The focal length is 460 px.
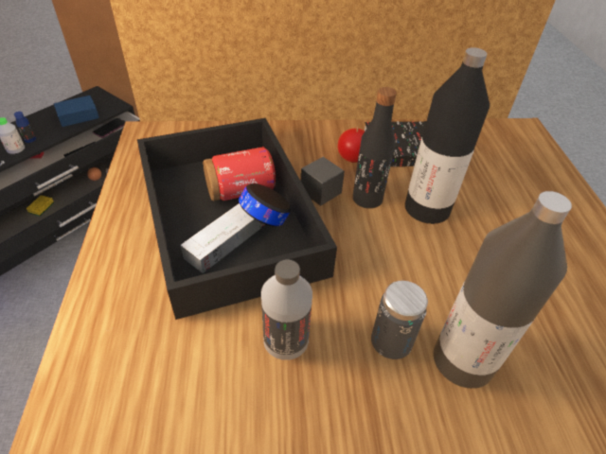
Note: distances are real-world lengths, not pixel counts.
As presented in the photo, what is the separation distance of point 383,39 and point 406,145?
0.997 ft

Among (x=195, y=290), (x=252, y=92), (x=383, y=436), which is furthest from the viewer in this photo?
(x=252, y=92)

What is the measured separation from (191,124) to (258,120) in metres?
0.202

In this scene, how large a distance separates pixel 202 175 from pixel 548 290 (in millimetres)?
667

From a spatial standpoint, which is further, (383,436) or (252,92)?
(252,92)

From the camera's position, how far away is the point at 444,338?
62.9 cm

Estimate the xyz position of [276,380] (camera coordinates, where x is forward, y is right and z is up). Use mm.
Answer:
(641, -36, -213)

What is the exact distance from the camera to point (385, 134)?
2.565ft

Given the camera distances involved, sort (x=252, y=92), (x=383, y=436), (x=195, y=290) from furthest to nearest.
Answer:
(x=252, y=92), (x=195, y=290), (x=383, y=436)

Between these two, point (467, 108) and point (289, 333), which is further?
point (467, 108)

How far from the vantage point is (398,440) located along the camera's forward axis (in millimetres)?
591

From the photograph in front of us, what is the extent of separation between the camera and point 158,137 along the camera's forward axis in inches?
35.47

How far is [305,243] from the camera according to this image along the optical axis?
2.683 feet

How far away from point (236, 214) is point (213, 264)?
99 millimetres

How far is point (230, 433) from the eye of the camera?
0.589 meters

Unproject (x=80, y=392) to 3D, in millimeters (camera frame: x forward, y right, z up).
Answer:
(619, -299, -221)

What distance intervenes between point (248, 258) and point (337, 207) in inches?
8.24

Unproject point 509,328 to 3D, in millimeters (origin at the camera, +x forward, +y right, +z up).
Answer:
(534, 237, -117)

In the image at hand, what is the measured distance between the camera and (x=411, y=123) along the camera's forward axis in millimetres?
1054

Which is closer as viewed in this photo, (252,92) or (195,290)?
(195,290)

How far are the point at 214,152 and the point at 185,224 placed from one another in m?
0.198

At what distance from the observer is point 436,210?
2.766 ft

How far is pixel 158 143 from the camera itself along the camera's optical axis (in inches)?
35.58
